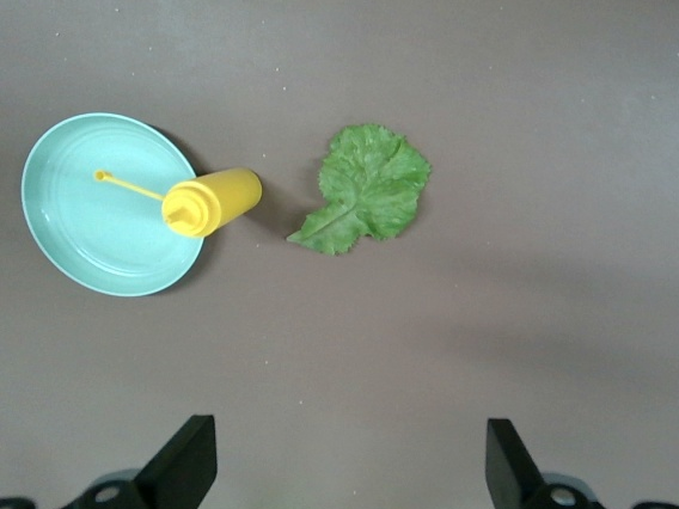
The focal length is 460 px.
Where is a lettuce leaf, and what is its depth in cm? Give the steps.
Position in the image: (373, 175)
Edges: (339, 252), (393, 132)
Span in pixels = sqrt((393 - 339)**2 + (252 - 132)**2) = 132 px
Actual span ~ 14.4 cm
Distance = focal length * actual span / span in pixels = 460 * 14.4 / 132 = 50.2 cm
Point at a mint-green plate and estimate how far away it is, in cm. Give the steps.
Position in the image: (104, 234)
Edges: (100, 113), (119, 295)
Span in pixels = sqrt((119 - 100)**2 + (295 - 113)**2) = 183 px
Actual span ~ 19.7 cm
Distance = focal length * actual span / span in pixels = 460 * 19.7 / 183 = 49.5 cm
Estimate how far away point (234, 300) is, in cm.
54.7
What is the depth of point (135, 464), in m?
0.612
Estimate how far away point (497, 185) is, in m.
0.505
